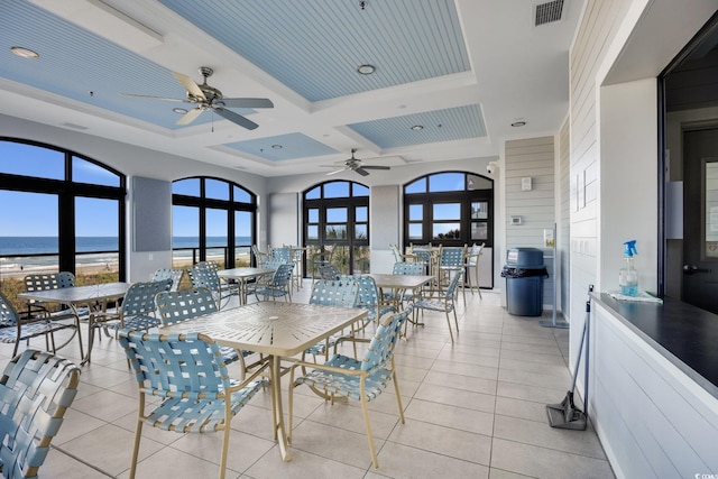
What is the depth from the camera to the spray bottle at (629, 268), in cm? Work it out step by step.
Edges: (628, 240), (629, 296)
Real span parallel to the image plane ≈ 33.4 cm
Span in pixels = √((629 - 628)² + (296 - 240)²) = 56 px
Focal length ≈ 350 px
Distance = focal length · real span / span in pixels = 350 · 33.4 / 56 = 208.8 cm
